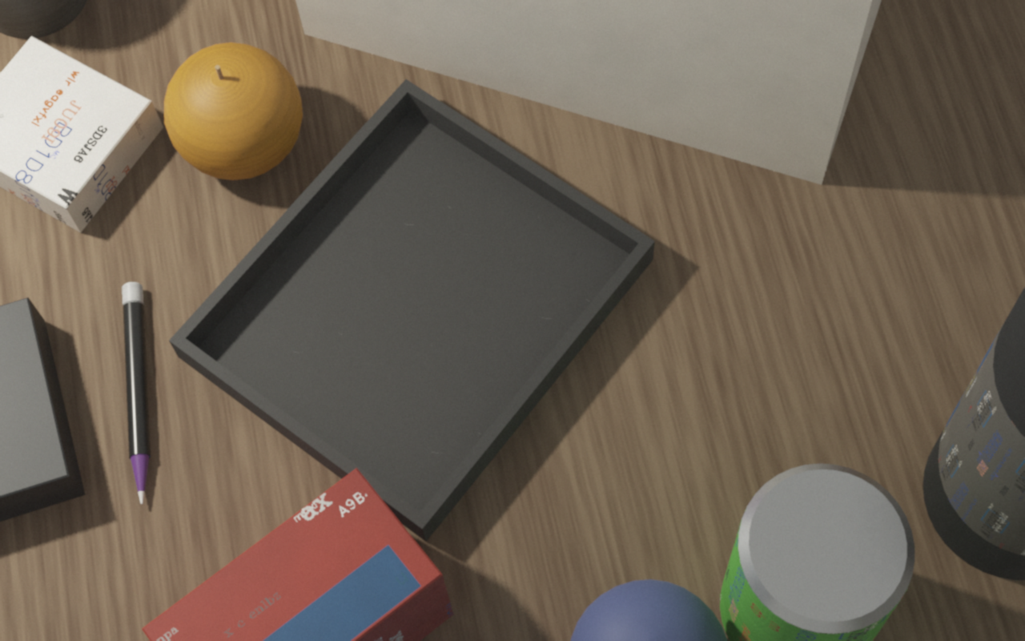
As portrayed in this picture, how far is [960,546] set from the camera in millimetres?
805

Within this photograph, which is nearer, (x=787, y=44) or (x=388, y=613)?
(x=388, y=613)

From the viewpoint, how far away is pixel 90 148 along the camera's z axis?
892 mm

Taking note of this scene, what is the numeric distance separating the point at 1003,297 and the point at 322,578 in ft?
1.249

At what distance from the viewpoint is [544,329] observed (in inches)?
34.20

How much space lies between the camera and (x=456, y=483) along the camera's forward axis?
2.679 ft

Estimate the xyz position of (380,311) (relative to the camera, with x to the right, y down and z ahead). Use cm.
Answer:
(-6.8, -0.5, 87.6)

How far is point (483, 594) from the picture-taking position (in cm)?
81.7

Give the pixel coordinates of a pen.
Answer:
[136,383]

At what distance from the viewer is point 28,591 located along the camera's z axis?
0.825 m

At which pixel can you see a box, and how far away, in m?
[68, 133], 0.896 m

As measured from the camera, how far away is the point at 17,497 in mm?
820

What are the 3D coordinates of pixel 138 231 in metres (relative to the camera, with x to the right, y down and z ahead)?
(-0.200, -0.047, 0.904)

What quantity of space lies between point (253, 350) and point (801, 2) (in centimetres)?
32.7

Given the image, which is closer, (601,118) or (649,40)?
(649,40)

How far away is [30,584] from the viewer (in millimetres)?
827

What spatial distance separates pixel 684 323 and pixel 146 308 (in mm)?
281

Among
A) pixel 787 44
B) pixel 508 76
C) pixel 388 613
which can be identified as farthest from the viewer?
pixel 508 76

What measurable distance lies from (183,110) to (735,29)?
28.3 centimetres
